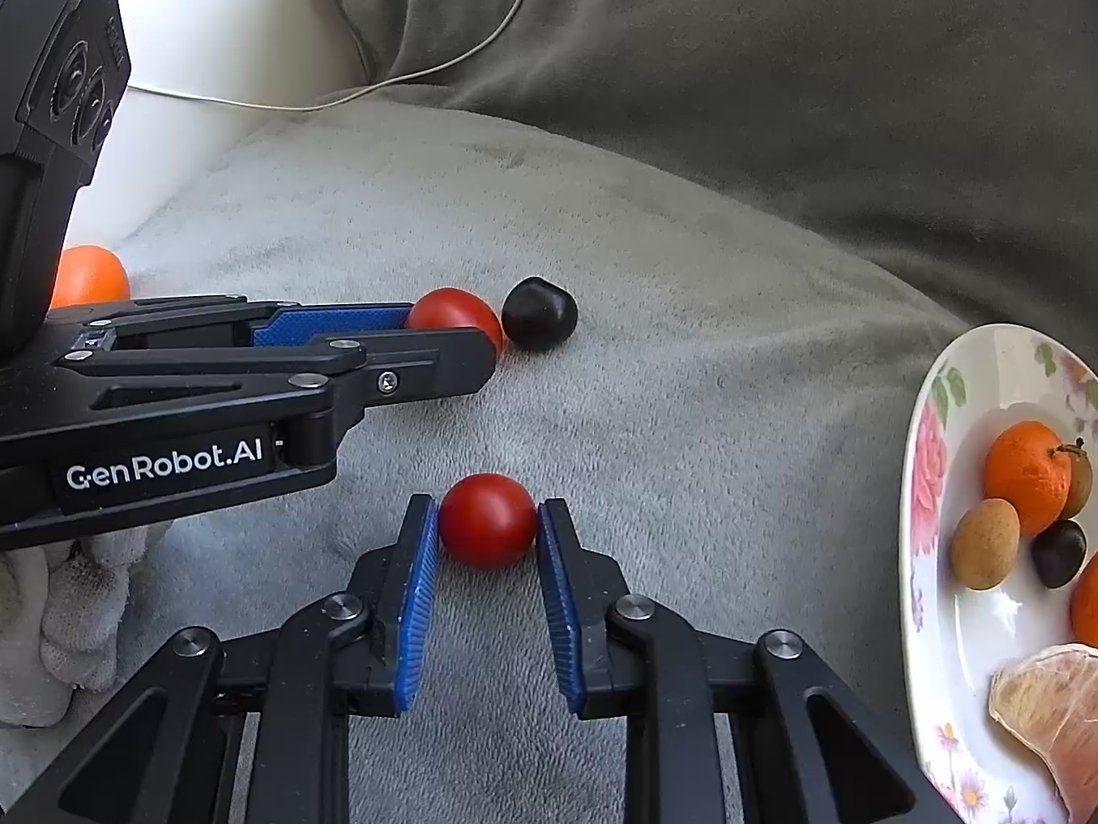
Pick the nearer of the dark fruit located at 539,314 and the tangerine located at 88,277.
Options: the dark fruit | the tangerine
the dark fruit
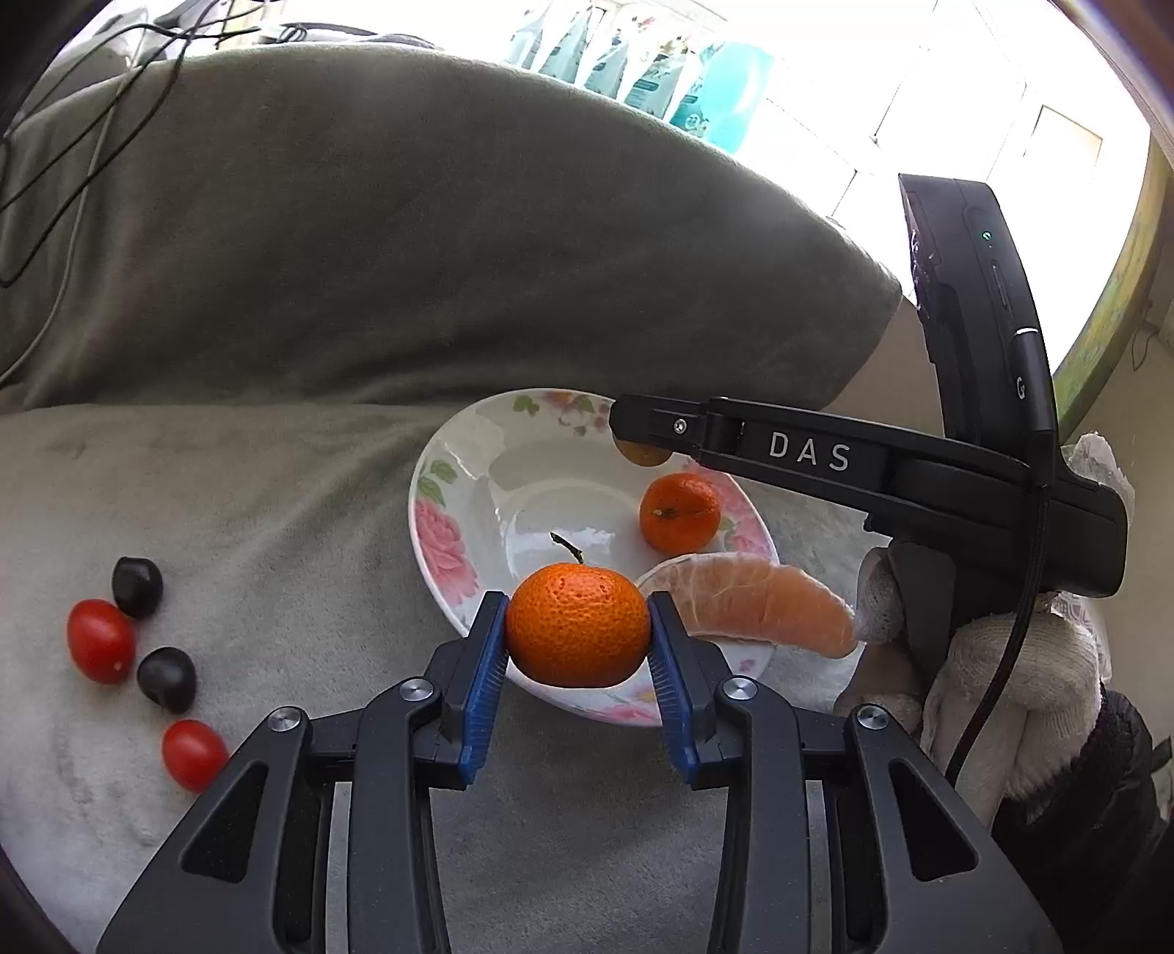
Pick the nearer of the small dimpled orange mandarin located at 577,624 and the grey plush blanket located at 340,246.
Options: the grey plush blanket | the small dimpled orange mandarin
the small dimpled orange mandarin
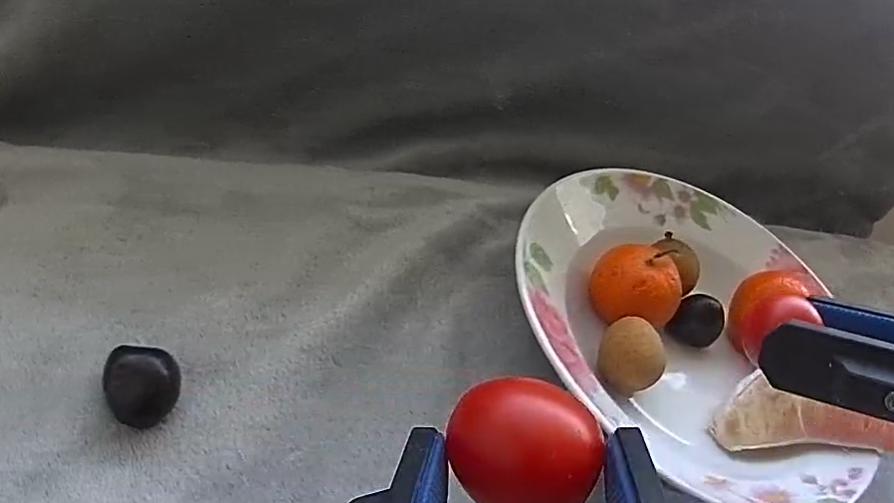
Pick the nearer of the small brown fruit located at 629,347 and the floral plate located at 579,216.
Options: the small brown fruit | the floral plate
the small brown fruit
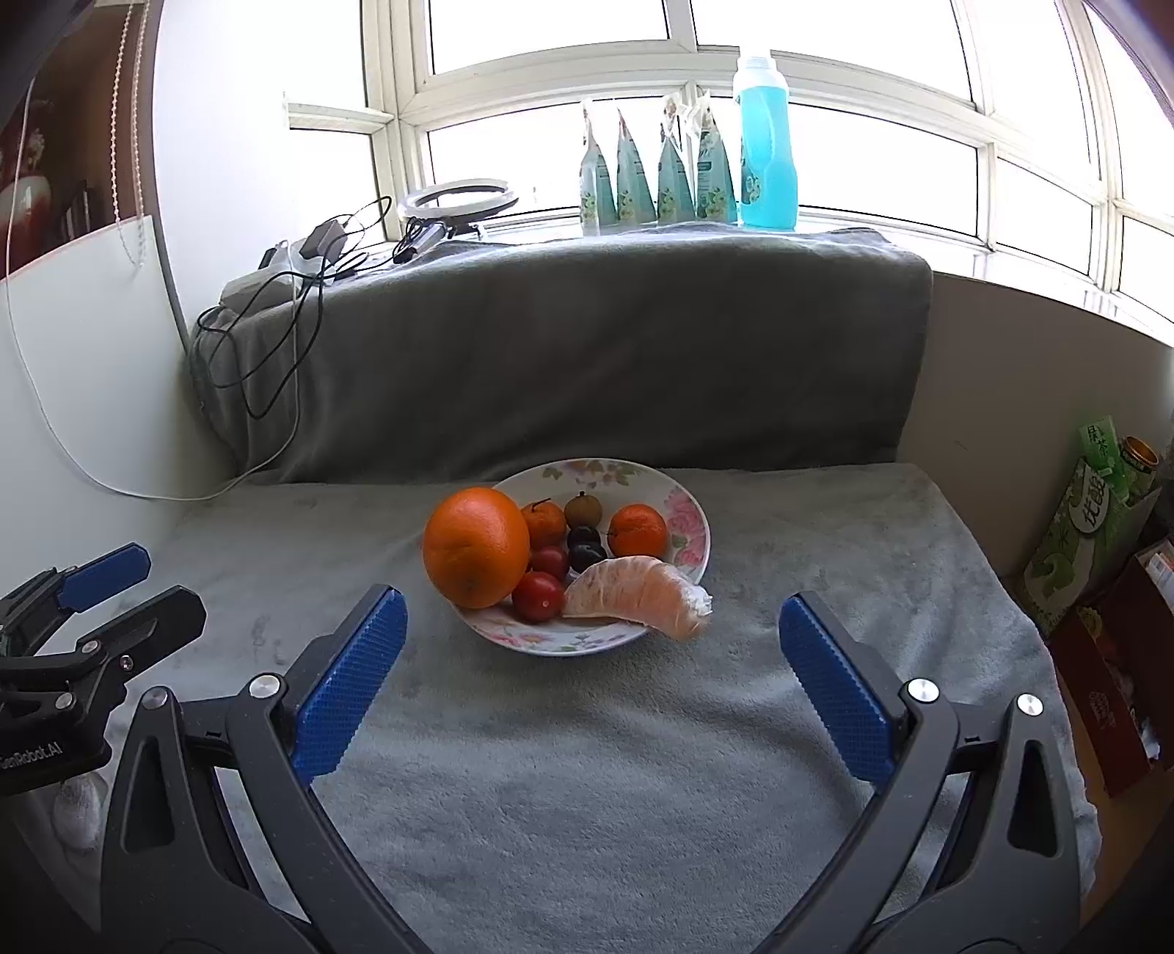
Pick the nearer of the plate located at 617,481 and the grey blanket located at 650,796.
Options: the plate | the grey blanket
the grey blanket
